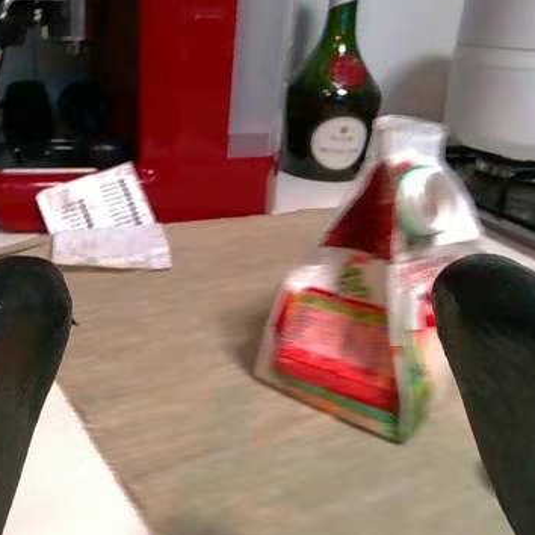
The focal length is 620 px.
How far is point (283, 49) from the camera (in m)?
0.482
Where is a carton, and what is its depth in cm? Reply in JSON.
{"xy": [371, 306], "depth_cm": 24.4}
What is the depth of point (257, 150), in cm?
48.7
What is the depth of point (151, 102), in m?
0.449
